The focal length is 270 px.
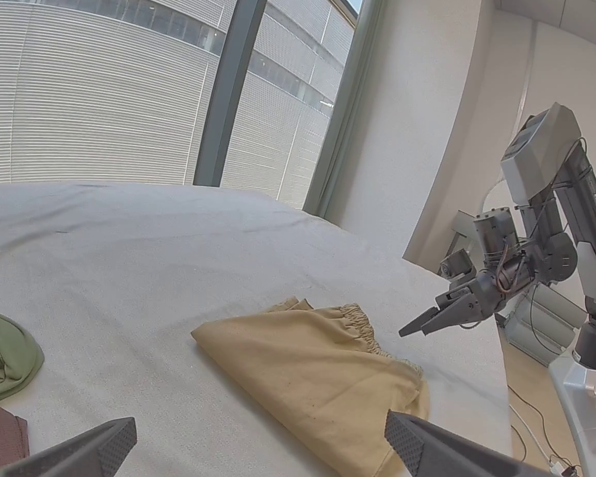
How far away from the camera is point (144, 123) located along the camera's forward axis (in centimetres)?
114.5

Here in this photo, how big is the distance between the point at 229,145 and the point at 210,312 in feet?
4.440

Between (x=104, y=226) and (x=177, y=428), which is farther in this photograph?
(x=104, y=226)

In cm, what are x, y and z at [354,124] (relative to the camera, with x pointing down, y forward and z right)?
(-89.5, 206.5, 45.2)

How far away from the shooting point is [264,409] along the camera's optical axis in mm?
236

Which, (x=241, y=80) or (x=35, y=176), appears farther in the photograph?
(x=241, y=80)

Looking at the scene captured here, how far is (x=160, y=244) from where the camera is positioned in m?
0.520

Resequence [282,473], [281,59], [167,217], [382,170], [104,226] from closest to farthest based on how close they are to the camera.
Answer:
[282,473], [104,226], [167,217], [281,59], [382,170]

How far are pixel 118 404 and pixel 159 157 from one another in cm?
136.9

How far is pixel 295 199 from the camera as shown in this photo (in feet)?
7.120

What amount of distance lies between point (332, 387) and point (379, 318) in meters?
0.307

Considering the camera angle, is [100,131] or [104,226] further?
[100,131]

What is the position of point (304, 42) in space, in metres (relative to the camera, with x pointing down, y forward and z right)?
(-1.323, 1.639, 0.083)

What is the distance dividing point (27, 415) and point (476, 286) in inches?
20.54

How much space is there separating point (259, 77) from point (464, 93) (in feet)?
4.769

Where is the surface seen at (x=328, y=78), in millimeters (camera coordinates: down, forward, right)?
(-1213, 1930, 258)

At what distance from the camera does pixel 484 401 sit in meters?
0.360

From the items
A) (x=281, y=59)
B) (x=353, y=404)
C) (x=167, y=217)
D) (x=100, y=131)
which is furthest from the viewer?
(x=281, y=59)

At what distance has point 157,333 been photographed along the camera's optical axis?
27.9 cm

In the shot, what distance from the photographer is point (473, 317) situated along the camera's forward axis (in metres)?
0.326

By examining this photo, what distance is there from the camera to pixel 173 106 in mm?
1240

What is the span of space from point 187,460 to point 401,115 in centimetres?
226.0

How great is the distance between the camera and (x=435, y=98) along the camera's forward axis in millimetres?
1794
